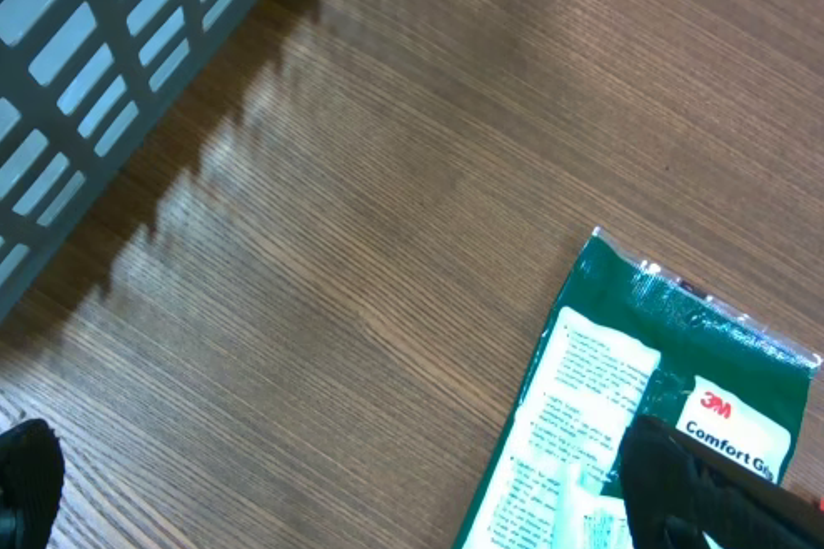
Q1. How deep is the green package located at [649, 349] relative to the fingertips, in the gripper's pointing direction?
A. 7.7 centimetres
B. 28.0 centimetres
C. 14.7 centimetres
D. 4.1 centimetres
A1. C.

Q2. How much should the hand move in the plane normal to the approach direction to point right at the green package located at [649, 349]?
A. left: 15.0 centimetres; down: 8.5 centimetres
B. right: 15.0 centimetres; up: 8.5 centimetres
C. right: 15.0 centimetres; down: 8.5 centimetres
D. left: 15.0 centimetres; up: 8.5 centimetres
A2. C.

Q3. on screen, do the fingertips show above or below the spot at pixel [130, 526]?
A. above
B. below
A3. A.

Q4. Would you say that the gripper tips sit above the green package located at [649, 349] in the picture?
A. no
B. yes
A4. A.

